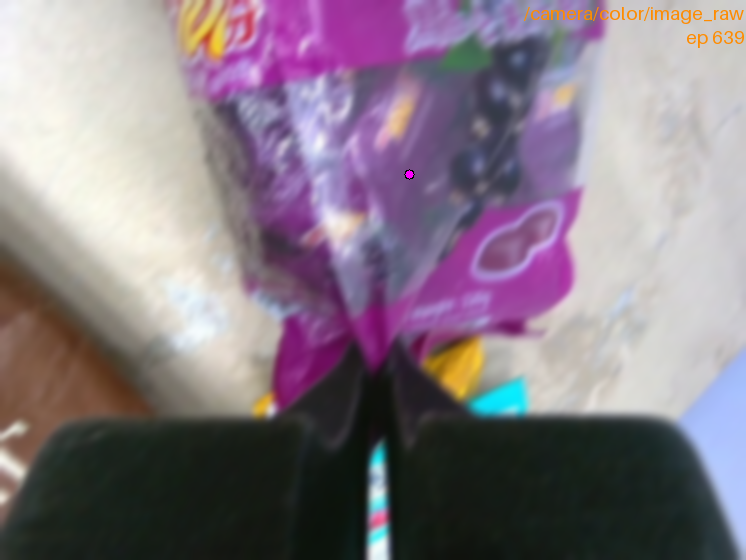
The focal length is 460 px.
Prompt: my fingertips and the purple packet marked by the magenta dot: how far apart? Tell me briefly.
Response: That's about 6.1 cm.

